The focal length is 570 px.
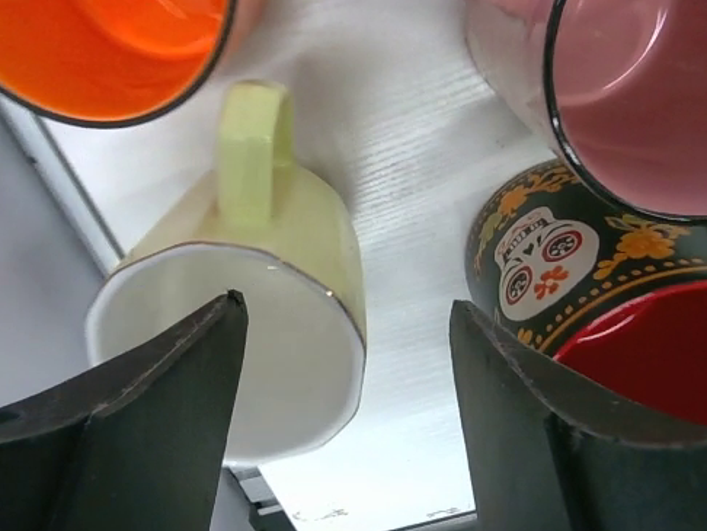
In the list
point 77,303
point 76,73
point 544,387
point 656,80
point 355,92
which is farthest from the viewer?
point 77,303

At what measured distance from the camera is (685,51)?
0.204 meters

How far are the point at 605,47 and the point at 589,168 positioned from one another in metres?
0.116

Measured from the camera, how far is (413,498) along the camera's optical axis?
0.365m

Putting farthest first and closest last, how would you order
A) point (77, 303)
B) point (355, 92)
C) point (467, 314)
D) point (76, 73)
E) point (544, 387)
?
point (77, 303) → point (355, 92) → point (76, 73) → point (467, 314) → point (544, 387)

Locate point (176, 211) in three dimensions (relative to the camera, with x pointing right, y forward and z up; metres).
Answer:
(-0.057, 0.185, 0.017)

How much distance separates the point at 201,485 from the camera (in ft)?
0.382

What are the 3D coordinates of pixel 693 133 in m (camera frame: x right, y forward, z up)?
(0.108, 0.176, 0.042)

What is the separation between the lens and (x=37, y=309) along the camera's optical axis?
27.3 cm

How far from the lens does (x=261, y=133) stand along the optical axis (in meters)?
0.153

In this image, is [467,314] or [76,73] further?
[76,73]

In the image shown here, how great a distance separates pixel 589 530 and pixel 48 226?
298mm

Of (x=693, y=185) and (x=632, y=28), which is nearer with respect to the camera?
(x=693, y=185)

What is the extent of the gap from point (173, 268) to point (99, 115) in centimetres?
5.0

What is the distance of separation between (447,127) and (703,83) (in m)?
0.099

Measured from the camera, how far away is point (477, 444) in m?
0.115

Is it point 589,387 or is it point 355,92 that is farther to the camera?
point 355,92

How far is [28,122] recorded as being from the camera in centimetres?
26.7

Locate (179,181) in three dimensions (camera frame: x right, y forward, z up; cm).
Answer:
(-8.0, 26.4, 3.9)

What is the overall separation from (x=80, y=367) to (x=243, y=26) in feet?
0.652

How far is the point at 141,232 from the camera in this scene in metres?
0.278

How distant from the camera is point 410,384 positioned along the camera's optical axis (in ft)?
1.051

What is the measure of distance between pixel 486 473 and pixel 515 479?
21 mm
